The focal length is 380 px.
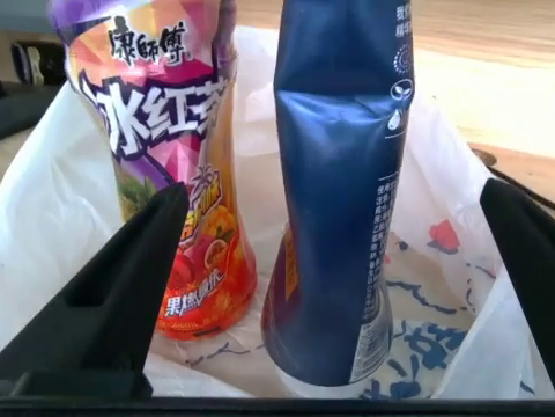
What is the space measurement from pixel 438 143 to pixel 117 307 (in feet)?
0.795

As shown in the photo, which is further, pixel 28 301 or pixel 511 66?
pixel 511 66

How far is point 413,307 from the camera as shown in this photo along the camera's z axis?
0.776ft

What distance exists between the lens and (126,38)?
0.134m

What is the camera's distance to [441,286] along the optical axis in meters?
0.244

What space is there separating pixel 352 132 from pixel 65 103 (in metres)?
0.189

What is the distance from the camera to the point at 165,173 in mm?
158

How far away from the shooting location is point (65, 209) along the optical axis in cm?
21.5

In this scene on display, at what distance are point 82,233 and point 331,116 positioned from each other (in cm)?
18.6

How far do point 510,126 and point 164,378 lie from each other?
1.329ft

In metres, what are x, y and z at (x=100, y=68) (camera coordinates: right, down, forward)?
(-0.063, -0.050, 0.141)

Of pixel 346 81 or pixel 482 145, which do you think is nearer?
pixel 346 81

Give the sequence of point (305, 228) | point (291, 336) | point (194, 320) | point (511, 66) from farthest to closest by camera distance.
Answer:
point (511, 66) → point (194, 320) → point (291, 336) → point (305, 228)

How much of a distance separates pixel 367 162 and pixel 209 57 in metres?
0.079

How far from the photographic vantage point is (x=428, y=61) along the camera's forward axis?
0.397m

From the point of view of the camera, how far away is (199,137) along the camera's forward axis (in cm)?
15.5

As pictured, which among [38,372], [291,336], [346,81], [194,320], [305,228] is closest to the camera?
[38,372]

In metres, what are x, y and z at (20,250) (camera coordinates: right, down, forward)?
(-0.123, 0.020, 0.193)

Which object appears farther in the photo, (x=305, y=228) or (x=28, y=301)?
(x=28, y=301)

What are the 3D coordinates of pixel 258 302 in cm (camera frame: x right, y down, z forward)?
(-1.1, 5.9, 23.9)

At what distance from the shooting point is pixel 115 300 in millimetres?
80

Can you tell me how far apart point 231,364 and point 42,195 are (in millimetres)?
134

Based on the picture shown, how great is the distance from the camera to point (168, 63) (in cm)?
13.7
